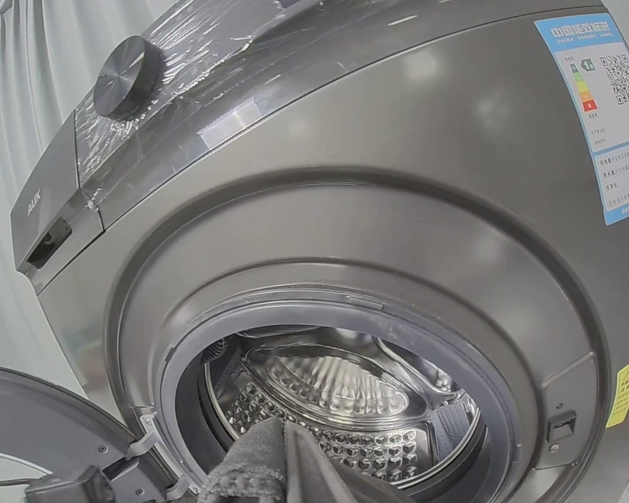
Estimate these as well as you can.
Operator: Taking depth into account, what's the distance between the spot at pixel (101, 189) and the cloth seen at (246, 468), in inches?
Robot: Roughly 8.4 inches
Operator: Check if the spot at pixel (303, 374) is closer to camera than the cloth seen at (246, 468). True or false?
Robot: False
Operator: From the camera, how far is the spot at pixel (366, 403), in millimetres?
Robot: Roughly 482 millimetres
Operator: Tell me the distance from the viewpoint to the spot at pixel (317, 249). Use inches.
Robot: Roughly 6.3 inches
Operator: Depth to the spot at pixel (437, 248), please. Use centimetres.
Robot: Roughly 14.2 centimetres
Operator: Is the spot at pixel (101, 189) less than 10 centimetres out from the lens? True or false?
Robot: False
